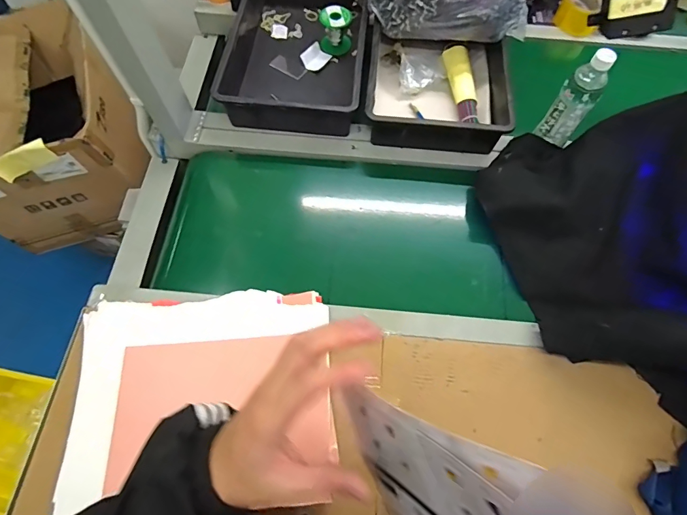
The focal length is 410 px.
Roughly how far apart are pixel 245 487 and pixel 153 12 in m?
1.331

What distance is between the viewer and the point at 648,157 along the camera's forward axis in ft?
2.046

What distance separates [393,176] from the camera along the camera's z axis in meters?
0.809

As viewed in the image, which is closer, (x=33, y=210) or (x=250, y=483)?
(x=250, y=483)

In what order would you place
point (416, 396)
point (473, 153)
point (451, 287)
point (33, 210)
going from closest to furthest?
1. point (416, 396)
2. point (451, 287)
3. point (473, 153)
4. point (33, 210)

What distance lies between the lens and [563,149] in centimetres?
74.3

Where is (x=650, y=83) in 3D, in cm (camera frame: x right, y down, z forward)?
(72.6, -41.2, 92.7)

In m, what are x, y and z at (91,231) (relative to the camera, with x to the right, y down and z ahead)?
(-0.719, -0.075, 1.172)

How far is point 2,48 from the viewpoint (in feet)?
3.772

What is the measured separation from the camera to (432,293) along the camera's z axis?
27.77 inches

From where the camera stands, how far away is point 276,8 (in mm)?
952

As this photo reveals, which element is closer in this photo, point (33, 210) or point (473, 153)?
point (473, 153)

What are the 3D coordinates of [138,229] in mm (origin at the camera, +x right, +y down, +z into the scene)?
(-397, -56, 793)

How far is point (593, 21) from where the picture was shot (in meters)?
0.446

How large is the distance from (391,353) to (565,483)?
0.299m

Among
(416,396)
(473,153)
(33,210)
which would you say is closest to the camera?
(416,396)

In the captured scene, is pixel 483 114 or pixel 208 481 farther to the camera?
pixel 483 114

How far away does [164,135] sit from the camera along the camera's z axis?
795 mm

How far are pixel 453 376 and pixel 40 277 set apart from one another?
2.049 m

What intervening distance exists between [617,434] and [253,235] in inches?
26.10

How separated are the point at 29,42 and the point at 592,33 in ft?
5.054

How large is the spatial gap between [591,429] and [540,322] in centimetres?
16.6

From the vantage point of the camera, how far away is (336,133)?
798mm
